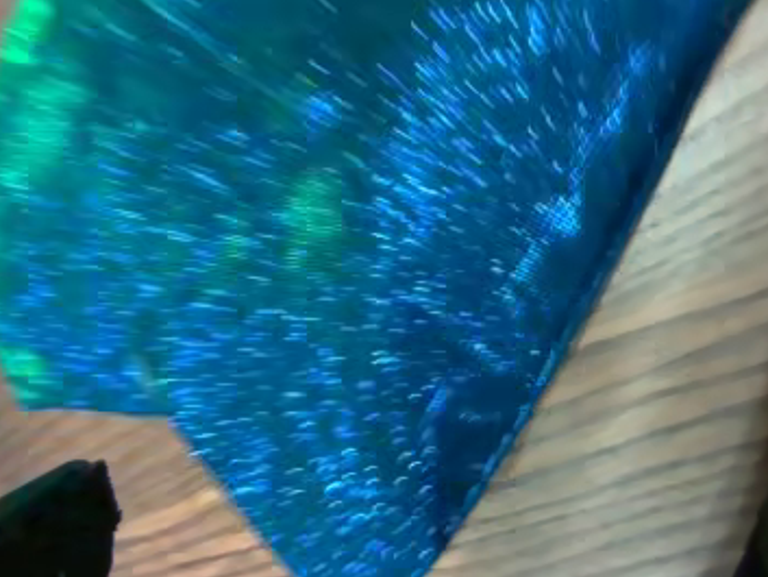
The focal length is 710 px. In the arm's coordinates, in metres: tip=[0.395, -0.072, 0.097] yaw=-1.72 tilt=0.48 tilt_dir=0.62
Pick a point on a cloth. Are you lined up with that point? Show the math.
Cloth: pixel (355, 57)
Spot straight below the gripper: (573, 338)
Offset right in the image: about -0.063 m
Offset up in the image: about 0.078 m
Image right, in the arm's axes = (cos(yaw), sin(yaw)) = (cos(-1.72), sin(-1.72)) = (-0.149, -0.989)
Image up, in the arm's axes = (-sin(yaw), cos(yaw)) = (0.989, -0.149)
Move = offset right * image right + offset up * image up = -0.063 * (-0.149, -0.989) + 0.078 * (0.989, -0.149) = (0.087, 0.051) m
Target = tip + move = (0.395, -0.072) + (0.087, 0.051) = (0.482, -0.021) m
Length of the move = sqrt(0.087^2 + 0.051^2) = 0.101 m
Lined up (within 0.02 m)? 0.101 >= 0.02, so no
